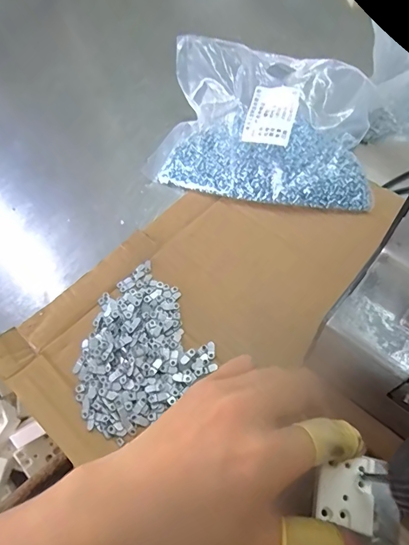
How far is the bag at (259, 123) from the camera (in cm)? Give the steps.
Opposite edges: (145, 165), (370, 204)
Physical size: about 20.5 cm
Apparent size = sqrt((370 - 145)^2 + (204 - 165)^2) = 228 px
Focal length: about 390 px
Depth = focal length * physical size / apparent size = 390 * 20.5 / 228 = 35.1 cm
